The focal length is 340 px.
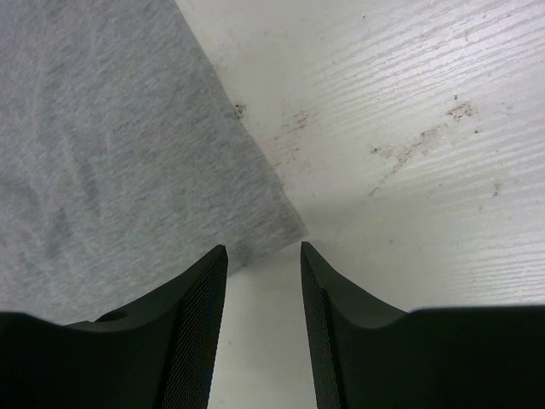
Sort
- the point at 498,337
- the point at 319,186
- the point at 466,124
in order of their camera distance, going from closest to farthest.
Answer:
the point at 498,337
the point at 466,124
the point at 319,186

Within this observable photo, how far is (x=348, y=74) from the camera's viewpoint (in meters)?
0.144

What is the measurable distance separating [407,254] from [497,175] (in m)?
0.048

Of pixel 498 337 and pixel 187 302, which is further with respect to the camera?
pixel 187 302

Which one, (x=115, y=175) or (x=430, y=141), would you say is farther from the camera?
(x=115, y=175)

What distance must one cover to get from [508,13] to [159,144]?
0.165 m

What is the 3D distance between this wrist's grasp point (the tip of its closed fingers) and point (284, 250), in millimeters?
22

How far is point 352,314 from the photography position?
73mm

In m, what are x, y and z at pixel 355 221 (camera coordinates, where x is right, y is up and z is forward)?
(0.037, -0.006, 0.154)

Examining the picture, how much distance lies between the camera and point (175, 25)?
0.551 feet

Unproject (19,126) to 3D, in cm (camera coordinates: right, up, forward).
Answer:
(-16.7, 5.3, 21.6)

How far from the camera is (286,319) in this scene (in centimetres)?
17.4

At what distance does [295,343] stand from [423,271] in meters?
0.075

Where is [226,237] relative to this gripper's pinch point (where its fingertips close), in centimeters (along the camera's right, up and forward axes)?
(-2.0, 0.3, 2.9)

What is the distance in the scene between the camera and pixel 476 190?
0.135 meters

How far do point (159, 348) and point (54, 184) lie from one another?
19.8 cm

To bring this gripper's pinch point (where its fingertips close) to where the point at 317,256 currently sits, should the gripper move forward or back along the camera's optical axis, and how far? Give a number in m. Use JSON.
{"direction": "back", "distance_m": 0.023}

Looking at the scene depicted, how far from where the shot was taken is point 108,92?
188mm

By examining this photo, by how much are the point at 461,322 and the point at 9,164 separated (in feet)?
0.917

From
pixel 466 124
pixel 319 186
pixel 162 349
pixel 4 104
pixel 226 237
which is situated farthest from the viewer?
pixel 4 104

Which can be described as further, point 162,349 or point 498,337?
point 162,349

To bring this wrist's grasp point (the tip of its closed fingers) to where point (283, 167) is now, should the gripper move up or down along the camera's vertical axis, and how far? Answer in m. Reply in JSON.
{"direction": "up", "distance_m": 0.038}

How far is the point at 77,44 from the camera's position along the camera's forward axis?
0.190 metres

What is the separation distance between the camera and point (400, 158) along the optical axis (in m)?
0.143

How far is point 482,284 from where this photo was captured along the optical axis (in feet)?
0.461

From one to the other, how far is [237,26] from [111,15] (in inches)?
2.98

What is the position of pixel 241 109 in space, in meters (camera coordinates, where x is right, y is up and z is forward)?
(-0.016, 0.048, 0.163)
